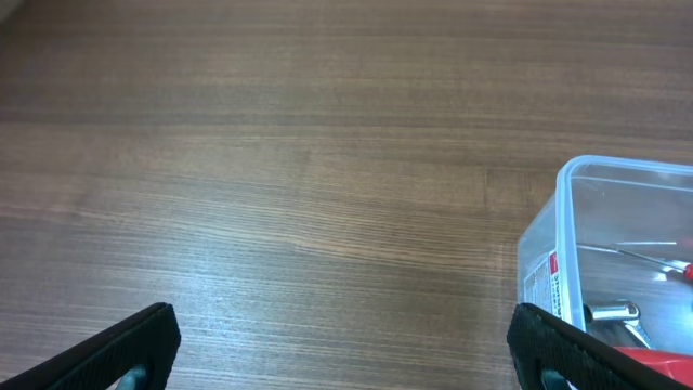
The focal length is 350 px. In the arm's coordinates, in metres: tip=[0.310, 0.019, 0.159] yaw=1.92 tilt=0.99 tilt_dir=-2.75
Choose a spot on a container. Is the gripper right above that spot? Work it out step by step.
Container: at (619, 205)
Spot straight below the gripper: (359, 370)
Error right in the image ≈ 0.169 m
Error up in the image ≈ 0.091 m
Image right, in the arm's axes = (cos(yaw), sin(yaw)) = (cos(1.92), sin(1.92)) = (-0.342, 0.940)
Image up, in the arm's axes = (-sin(yaw), cos(yaw)) = (-0.940, -0.342)
Move = error right * image right + error up * image up = 0.169 * (-0.342, 0.940) + 0.091 * (-0.940, -0.342) = (-0.143, 0.128) m
Target = tip + move = (0.310, 0.019) + (-0.143, 0.128) = (0.167, 0.147) m
Length of the move = sqrt((-0.143)^2 + 0.128^2) = 0.192 m
Lined up (within 0.02 m)? 0.192 >= 0.02, so no
